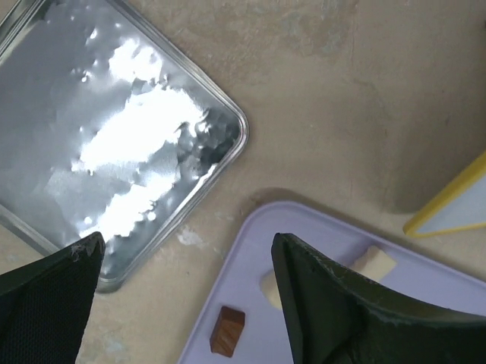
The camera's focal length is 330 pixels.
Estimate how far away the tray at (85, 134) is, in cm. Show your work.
Physical size ~ 19.5 cm
Edge pixels: (9, 228), (162, 36)
Apparent size = sqrt((162 - 9)**2 + (228 - 36)**2) = 246 px
Distance = focal length * physical size / apparent size = 330 * 19.5 / 246 = 26.2 cm
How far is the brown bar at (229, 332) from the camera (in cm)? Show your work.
Physical size ~ 2.1 cm
Edge pixels: (214, 327), (240, 336)
Apparent size = sqrt((240 - 214)**2 + (336 - 327)**2) = 28 px
Distance = focal length * physical size / apparent size = 330 * 2.1 / 28 = 24.8 cm
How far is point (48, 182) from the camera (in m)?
0.256
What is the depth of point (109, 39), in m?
0.237
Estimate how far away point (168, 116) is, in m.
0.245
